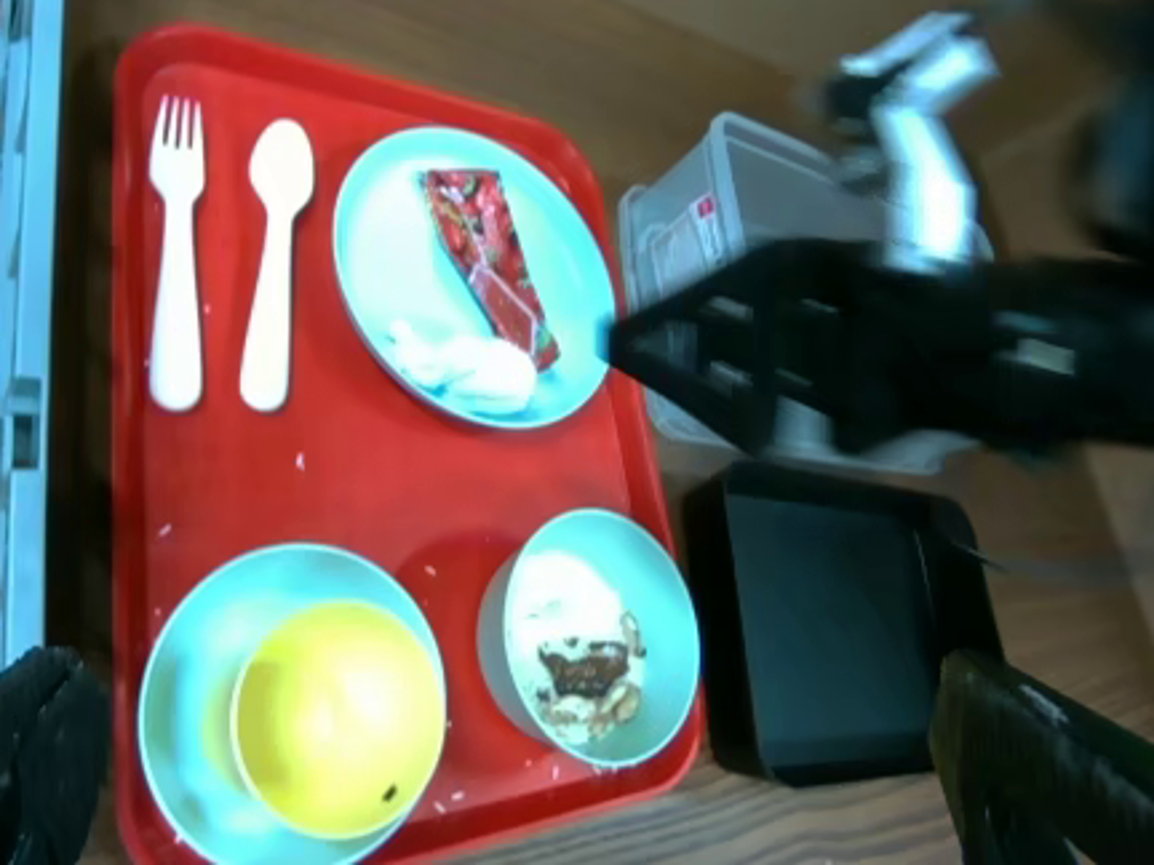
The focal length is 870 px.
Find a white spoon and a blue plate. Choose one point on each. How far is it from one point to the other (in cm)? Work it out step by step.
White spoon: pixel (284, 166), depth: about 44.6 cm
Blue plate: pixel (396, 273), depth: about 46.9 cm
Offset in the image plane: about 7.6 cm
Depth offset = 46.9 - 44.6 = 2.3 cm
Distance = sqrt(offset in the image plane^2 + depth offset^2) = sqrt(7.6^2 + 2.3^2) = 7.9 cm
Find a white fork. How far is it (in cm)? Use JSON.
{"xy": [177, 142], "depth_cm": 42.1}
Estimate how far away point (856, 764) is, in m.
0.533
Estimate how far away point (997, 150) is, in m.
0.978
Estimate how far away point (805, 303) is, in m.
0.260
